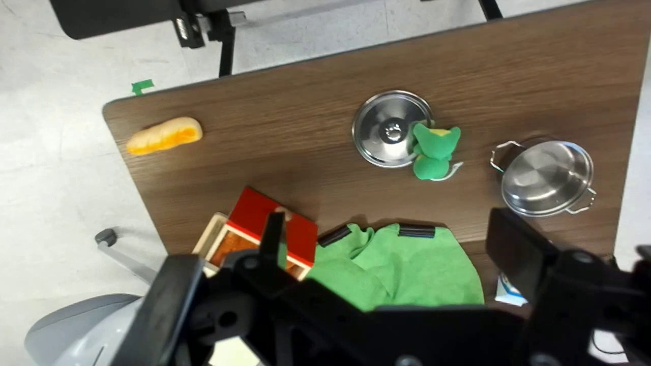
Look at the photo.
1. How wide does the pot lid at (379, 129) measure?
About 8.0cm across.
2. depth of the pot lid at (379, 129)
46.5cm or so.
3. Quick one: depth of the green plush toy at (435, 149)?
It's about 43.8cm away.
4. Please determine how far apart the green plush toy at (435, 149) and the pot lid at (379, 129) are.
~7.3cm
